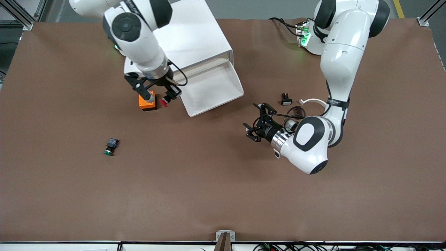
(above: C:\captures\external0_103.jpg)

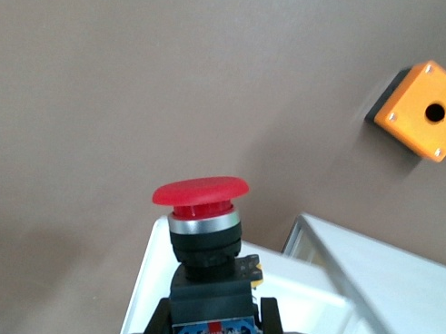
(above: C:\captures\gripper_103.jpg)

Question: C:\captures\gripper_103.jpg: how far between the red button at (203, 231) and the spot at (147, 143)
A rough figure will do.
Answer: Around 12 in.

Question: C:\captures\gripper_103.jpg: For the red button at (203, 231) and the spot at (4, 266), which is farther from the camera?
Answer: The spot at (4, 266).

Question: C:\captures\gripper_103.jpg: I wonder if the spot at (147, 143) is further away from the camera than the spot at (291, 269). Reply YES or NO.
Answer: YES.

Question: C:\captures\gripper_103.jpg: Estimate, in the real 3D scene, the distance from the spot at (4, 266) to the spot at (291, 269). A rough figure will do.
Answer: Around 16 in.

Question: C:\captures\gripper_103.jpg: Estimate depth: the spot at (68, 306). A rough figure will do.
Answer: Around 19 in.

